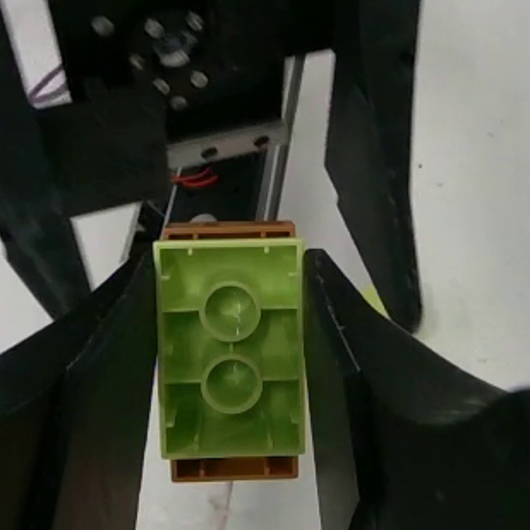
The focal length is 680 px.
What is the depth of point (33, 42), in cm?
77.3
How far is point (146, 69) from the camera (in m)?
0.218
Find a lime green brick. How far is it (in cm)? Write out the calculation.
Position in the image: (228, 292)
Endpoints: (228, 239), (234, 455)
Apparent size = √((234 − 228)² + (455 − 239)²) = 216 px
Real size ≈ 5.0 cm
Depth = focal length × real size ÷ apparent size = 680 × 5.0 ÷ 216 = 15.7 cm
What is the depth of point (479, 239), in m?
0.427
